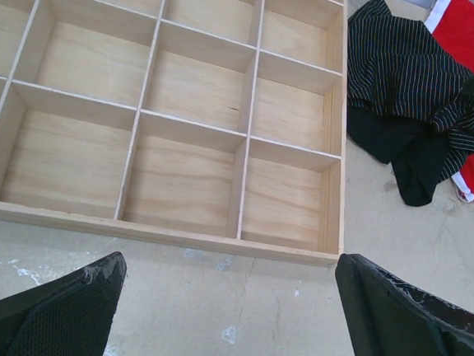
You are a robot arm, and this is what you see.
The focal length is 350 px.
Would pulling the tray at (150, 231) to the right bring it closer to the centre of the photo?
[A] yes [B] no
A
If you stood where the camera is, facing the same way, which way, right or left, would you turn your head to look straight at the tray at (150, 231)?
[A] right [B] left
B
